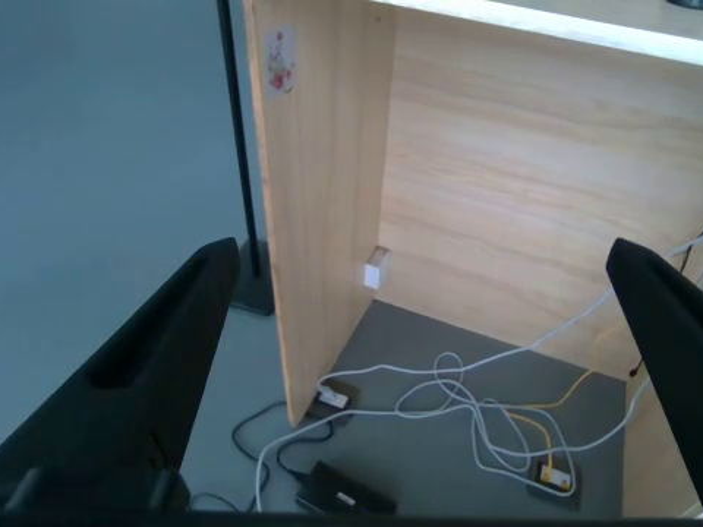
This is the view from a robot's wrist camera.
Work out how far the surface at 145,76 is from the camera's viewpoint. ~2320mm
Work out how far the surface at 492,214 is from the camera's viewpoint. ~1102mm
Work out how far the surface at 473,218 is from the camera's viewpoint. ~1130mm
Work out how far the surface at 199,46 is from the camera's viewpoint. ~2510mm
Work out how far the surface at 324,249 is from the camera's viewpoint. ~957mm
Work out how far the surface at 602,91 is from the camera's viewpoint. ~873mm
